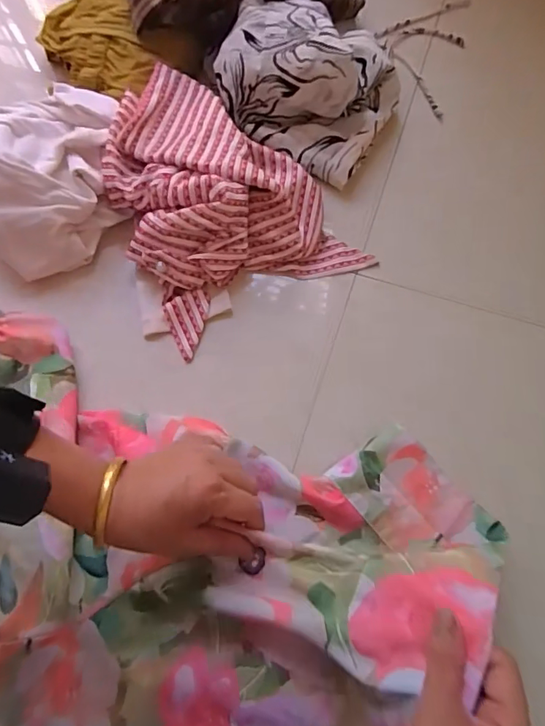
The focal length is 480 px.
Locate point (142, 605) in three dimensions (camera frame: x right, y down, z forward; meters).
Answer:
(-0.096, 0.181, 0.360)

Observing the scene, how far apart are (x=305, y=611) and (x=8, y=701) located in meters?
0.233

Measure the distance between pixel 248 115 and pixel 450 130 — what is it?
235 mm

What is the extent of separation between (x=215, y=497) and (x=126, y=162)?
1.076ft

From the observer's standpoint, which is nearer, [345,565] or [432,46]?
[345,565]

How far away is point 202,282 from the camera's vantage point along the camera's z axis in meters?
0.450

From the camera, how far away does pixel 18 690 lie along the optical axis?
353mm

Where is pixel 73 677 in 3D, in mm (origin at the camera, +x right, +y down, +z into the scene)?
(-146, 232, 356)

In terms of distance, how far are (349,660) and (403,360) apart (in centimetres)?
25.9

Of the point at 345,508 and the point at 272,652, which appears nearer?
the point at 272,652

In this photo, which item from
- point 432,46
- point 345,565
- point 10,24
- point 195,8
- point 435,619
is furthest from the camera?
point 10,24

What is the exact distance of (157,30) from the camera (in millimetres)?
503

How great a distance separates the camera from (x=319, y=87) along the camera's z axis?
0.460 m

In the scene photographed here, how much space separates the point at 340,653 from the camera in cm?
29.0

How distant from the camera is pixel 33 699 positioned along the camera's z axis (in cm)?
35.3

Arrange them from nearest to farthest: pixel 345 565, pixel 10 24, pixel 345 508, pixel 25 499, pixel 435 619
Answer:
1. pixel 25 499
2. pixel 435 619
3. pixel 345 565
4. pixel 345 508
5. pixel 10 24

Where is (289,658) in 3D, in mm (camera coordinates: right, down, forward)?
(12, 203, 332)

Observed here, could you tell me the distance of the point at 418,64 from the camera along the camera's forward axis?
1.801 ft

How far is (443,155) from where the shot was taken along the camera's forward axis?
1.782ft

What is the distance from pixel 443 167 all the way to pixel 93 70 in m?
0.393

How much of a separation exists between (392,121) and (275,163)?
5.80 inches

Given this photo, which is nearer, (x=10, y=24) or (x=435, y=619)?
(x=435, y=619)

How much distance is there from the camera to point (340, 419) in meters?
0.422
